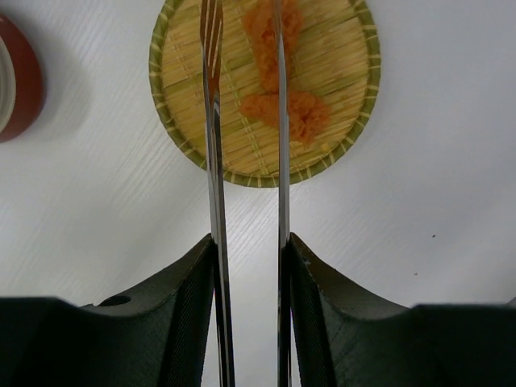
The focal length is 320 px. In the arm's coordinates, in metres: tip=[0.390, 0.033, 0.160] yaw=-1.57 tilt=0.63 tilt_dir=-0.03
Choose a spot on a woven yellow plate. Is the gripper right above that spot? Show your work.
Woven yellow plate: pixel (335, 60)
Spot straight below the gripper: (249, 184)
Offset right in the picture ≈ 0.068 m
Offset up in the picture ≈ 0.099 m
Picture right, in the arm's axes = (cos(yaw), sin(yaw)) = (cos(-1.57), sin(-1.57)) = (0.001, -1.000)
Picture up, in the arm's axes = (-sin(yaw), cos(yaw)) = (1.000, 0.001)
Move = offset right * picture right + offset up * picture up = 0.068 * (0.001, -1.000) + 0.099 * (1.000, 0.001) = (0.099, -0.068) m
Target = tip + move = (0.390, 0.033) + (0.099, -0.068) = (0.489, -0.035) m
Distance to move = sqrt(0.099^2 + (-0.068)^2) = 0.120 m
Lined up (within 0.02 m)? 0.120 >= 0.02, so no
